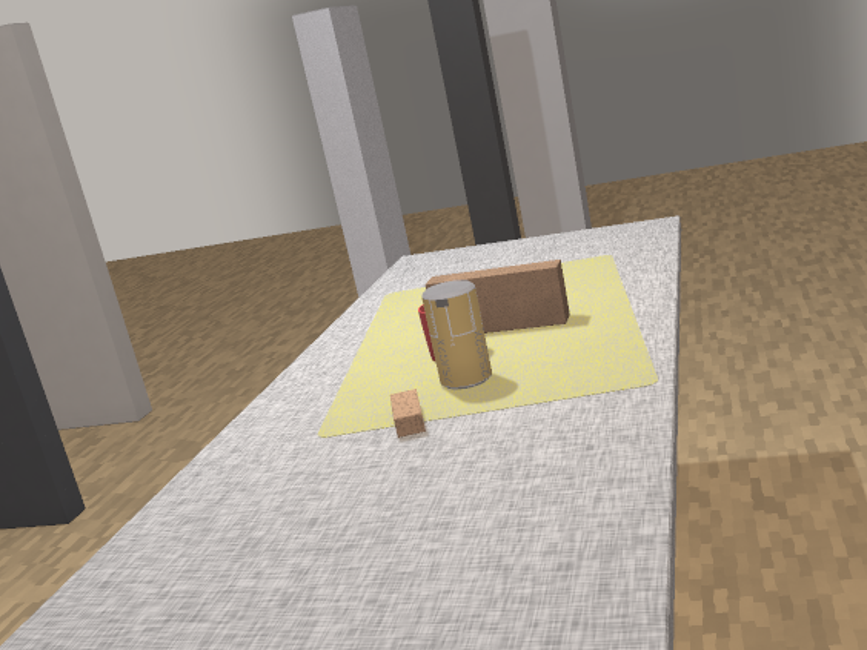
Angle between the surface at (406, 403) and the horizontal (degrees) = 0 deg
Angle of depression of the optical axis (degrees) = 16 deg
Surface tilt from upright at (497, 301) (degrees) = 0 deg
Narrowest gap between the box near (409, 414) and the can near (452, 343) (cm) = 5 cm
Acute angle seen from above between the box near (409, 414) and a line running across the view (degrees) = 85 deg
